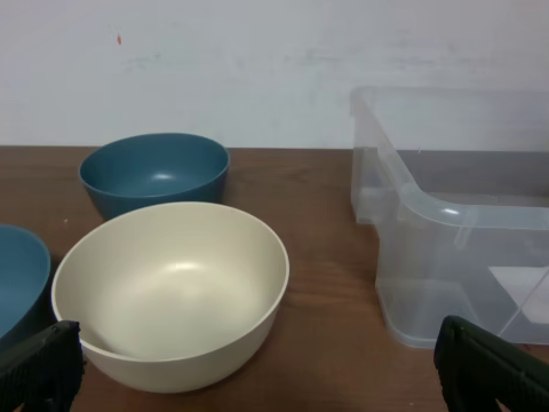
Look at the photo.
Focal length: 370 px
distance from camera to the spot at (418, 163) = 48 centimeters
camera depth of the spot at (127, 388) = 25 centimeters
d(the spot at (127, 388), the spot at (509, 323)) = 27 centimeters
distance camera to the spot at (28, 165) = 53 centimeters
